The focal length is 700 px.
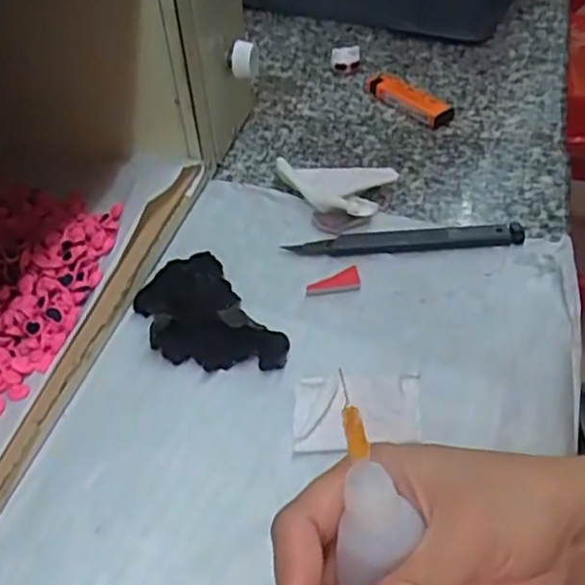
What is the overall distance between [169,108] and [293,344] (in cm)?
18.9

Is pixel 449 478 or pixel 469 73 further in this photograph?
pixel 469 73

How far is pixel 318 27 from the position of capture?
2.258 ft

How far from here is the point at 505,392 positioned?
36.9 centimetres

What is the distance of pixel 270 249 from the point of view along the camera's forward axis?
0.449 metres

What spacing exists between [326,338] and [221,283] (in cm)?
7.7

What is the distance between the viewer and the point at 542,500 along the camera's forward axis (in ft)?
0.733

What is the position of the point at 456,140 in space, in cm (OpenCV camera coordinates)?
(12.6, -11.7, 53.9)

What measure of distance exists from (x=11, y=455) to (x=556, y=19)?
2.123 feet

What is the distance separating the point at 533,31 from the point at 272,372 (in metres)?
0.489

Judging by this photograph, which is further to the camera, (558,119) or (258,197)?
(558,119)

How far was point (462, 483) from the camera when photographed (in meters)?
0.220

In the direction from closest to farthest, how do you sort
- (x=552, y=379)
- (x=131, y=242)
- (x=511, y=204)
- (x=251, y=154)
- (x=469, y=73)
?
(x=552, y=379) → (x=131, y=242) → (x=511, y=204) → (x=251, y=154) → (x=469, y=73)

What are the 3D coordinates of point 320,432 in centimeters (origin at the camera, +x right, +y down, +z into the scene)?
(1.4, 7.0, 34.8)

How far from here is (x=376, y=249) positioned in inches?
17.49

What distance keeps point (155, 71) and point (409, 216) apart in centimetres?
19.1

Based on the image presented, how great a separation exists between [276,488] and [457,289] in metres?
0.172

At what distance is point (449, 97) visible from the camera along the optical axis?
1.920 ft

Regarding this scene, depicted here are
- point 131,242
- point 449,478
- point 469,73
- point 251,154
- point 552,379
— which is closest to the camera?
point 449,478

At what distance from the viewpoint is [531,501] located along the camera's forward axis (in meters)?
0.221

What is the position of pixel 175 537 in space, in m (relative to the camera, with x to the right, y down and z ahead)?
(-0.053, 0.111, 0.314)

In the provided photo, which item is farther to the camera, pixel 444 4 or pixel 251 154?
pixel 444 4

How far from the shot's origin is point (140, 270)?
432 mm
